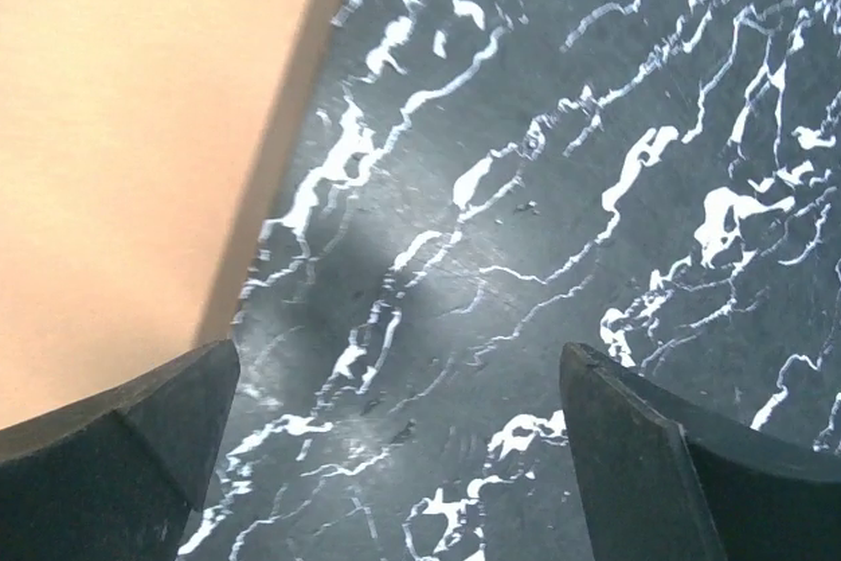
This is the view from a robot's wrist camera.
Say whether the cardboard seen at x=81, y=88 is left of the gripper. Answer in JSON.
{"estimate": true}

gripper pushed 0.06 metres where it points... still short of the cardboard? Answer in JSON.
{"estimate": true}

